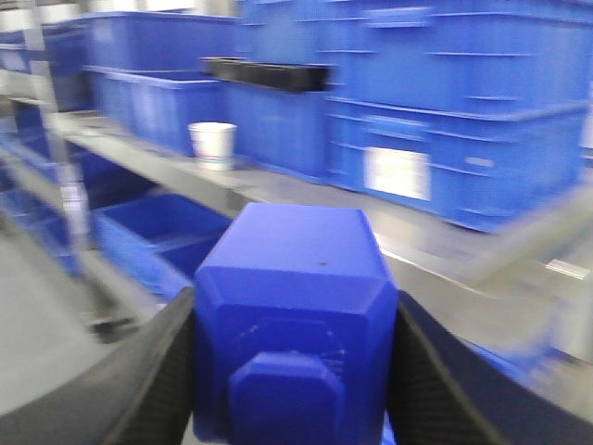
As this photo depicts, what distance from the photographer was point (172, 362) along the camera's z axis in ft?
0.288

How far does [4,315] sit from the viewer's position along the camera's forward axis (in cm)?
244.8

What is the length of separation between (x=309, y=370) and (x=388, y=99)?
68.6 centimetres

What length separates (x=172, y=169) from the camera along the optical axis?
1023mm

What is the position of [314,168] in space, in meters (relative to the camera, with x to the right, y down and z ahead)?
(0.031, -0.077, 0.880)

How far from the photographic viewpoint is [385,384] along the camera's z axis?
10.3cm

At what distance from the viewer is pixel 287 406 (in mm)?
91

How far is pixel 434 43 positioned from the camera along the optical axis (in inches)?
25.67

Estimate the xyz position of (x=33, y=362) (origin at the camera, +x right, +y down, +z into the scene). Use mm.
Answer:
(-1181, 687, 2065)

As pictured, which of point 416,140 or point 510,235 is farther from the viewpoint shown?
point 416,140

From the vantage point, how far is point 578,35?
2.381 ft

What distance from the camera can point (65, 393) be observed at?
0.072 meters

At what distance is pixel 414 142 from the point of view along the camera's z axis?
0.712m

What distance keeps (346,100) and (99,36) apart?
937 millimetres

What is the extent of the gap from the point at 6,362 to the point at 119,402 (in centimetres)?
250.7

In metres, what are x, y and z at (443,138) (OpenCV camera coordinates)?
(0.212, -0.102, 0.674)

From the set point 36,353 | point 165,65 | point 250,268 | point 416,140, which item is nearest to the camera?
point 250,268

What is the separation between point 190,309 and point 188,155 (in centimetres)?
102.8

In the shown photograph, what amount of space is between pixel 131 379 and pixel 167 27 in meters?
1.391

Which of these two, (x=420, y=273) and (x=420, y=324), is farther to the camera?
(x=420, y=273)

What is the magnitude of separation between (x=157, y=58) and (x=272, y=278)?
4.453ft

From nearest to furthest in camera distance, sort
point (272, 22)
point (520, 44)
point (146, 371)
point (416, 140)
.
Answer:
point (146, 371), point (520, 44), point (416, 140), point (272, 22)

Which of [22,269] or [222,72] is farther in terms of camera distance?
[22,269]
